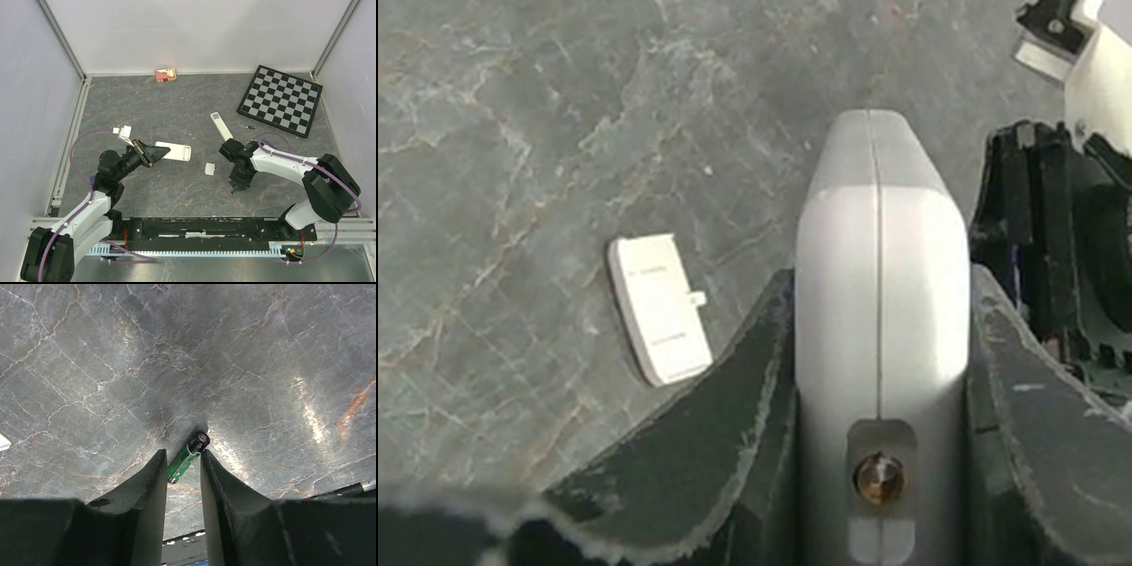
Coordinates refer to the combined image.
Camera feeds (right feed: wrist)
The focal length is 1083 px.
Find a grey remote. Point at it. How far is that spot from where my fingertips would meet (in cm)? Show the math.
Where the fingertips would meet: pixel (885, 290), depth: about 14.9 cm
Grey remote: pixel (880, 216), depth: about 10.4 cm
Forward = object depth - fingertip depth = 10.4 - 14.9 = -4.5 cm
Right of the fingertips: about 0.0 cm
Down from the fingertips: about -1.3 cm
Straight-line distance = sqrt(forward^2 + right^2 + down^2) = sqrt((-4.5)^2 + 0.0^2 + (-1.3)^2) = 4.7 cm
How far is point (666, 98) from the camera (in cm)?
40.2
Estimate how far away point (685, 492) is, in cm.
7.7
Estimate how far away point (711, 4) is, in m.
0.45
